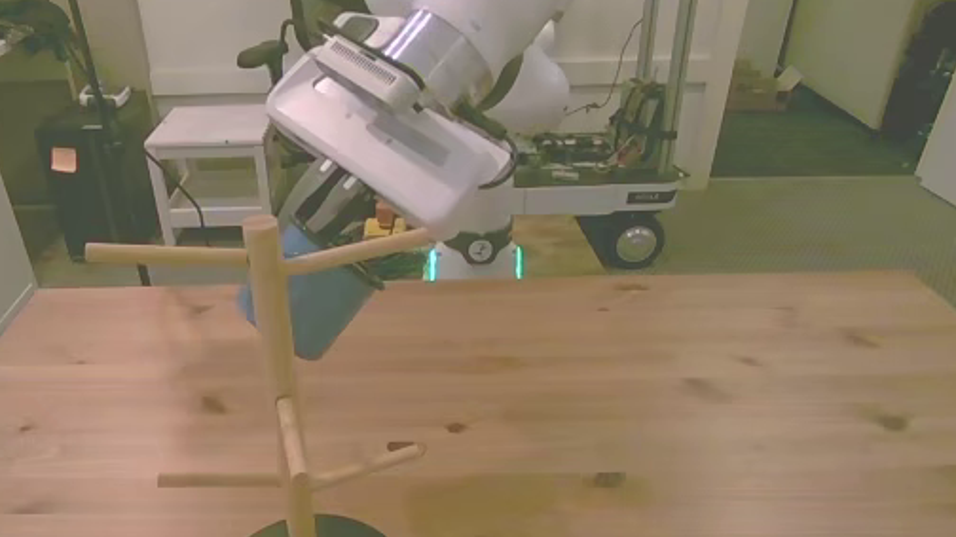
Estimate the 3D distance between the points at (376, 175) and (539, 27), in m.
0.18
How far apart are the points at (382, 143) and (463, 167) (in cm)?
7.0
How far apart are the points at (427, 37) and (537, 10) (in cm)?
9.1
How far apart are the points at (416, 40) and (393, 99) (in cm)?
4.5
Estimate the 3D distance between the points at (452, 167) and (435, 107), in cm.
5.6
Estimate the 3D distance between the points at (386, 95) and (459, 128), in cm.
7.0
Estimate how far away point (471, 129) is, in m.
0.54
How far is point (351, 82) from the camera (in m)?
0.59
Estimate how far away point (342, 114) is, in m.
0.58
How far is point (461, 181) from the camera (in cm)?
53.0
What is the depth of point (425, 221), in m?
0.55
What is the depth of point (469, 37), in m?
0.55
